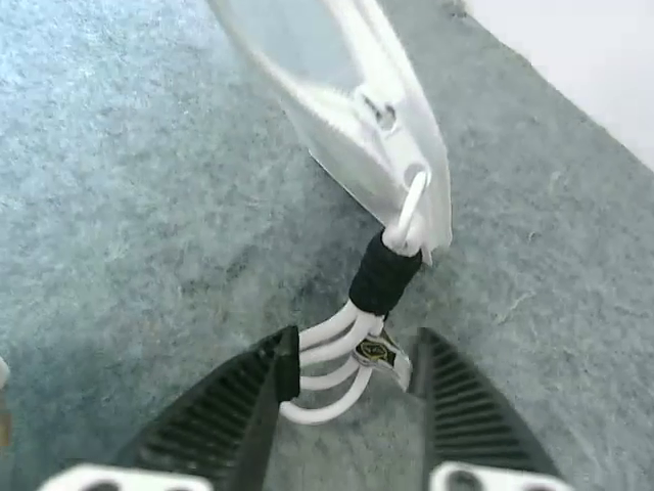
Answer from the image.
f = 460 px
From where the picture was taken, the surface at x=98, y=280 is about 24 centimeters away.
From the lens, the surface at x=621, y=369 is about 27 centimeters away.
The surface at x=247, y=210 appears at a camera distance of 28 centimeters.
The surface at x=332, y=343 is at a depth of 15 centimeters.
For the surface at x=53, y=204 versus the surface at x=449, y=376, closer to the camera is the surface at x=449, y=376.
